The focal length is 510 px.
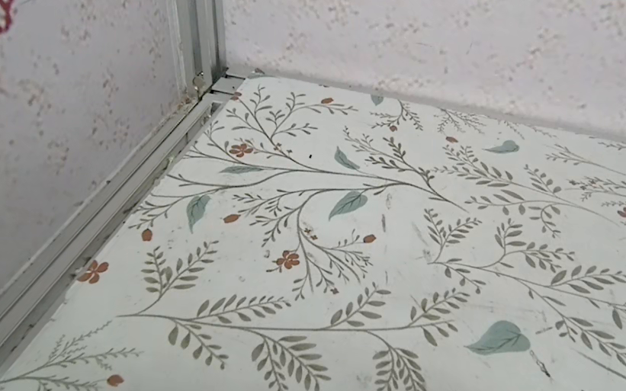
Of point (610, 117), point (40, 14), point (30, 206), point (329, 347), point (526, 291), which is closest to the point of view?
point (329, 347)

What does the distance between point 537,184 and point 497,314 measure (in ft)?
0.401

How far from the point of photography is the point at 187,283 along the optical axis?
0.278 metres

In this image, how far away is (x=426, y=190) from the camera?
345 millimetres

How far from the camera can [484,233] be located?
31.5cm

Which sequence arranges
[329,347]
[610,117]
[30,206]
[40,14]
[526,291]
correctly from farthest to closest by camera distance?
[610,117]
[30,206]
[40,14]
[526,291]
[329,347]

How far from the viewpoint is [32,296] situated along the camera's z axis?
32.0 cm

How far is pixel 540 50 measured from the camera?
1.383 feet

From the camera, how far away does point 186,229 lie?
1.014 feet

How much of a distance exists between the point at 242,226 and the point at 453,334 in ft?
0.445

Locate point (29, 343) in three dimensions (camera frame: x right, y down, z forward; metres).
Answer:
(-0.139, 0.068, 0.245)

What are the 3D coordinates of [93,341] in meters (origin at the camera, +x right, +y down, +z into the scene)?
(-0.109, 0.067, 0.248)

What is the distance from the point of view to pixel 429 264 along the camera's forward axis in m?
0.295

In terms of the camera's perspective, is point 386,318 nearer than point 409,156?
Yes

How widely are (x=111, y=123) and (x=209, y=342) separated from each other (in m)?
0.231

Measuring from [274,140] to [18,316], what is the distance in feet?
0.655

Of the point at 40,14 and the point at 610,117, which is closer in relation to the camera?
the point at 40,14

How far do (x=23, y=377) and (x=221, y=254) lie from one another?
112 mm

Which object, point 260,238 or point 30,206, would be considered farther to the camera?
point 30,206

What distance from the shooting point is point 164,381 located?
0.766 ft

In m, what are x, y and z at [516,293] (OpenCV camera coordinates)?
(0.110, 0.050, 0.280)

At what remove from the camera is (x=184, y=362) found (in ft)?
0.792

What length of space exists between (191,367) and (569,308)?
199mm
